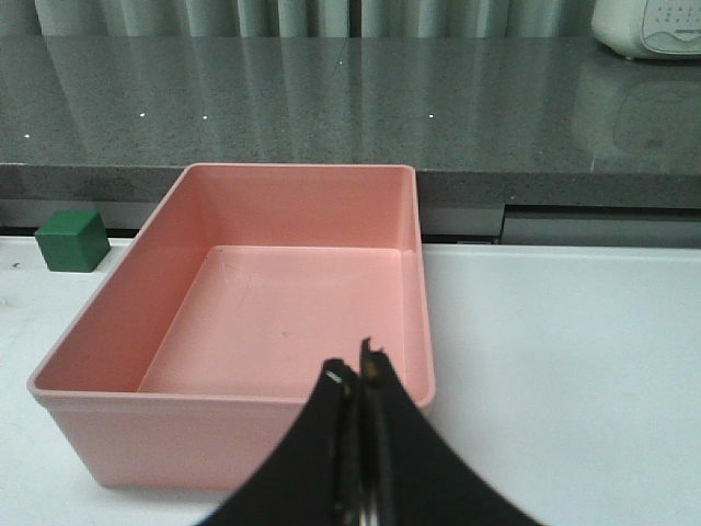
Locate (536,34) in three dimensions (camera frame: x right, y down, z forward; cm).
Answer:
(38.6, -44.0, 111.0)

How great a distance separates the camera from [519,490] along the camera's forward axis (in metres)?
0.368

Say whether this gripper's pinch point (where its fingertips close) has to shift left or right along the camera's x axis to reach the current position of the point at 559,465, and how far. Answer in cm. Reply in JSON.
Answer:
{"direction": "right", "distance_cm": 14.6}

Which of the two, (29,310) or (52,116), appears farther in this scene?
(52,116)

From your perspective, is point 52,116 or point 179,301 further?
point 52,116

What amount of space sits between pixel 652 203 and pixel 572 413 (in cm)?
27.9

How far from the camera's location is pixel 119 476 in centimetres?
36.5

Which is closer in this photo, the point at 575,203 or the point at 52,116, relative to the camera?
the point at 575,203

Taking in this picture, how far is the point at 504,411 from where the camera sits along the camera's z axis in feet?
1.390

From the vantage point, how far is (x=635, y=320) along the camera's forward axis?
508mm

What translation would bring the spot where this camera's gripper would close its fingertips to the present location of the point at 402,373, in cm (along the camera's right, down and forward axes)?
(4.4, 7.1, 33.6)

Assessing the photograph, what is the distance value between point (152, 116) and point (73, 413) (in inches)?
19.74

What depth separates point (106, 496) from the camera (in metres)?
0.370

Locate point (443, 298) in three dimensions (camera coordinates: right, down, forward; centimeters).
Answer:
(9.6, 4.8, 54.0)

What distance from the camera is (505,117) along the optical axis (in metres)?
0.707

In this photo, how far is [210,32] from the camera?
1146mm

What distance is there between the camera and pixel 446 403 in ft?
1.411

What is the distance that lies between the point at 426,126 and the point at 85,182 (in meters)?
0.408

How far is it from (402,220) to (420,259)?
160 millimetres

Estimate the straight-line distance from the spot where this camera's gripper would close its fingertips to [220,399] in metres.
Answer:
0.211

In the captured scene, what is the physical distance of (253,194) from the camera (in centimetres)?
58.1

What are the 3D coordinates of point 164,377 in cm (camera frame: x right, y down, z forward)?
(-15.1, 10.5, 45.0)

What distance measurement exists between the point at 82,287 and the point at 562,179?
51.5 centimetres

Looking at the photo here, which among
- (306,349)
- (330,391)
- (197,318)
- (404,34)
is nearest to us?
(330,391)

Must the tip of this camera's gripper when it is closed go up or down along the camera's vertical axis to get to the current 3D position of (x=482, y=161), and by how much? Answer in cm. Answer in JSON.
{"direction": "up", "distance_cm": 12.9}

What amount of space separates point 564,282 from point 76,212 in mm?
532

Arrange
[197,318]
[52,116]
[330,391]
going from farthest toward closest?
[52,116]
[197,318]
[330,391]
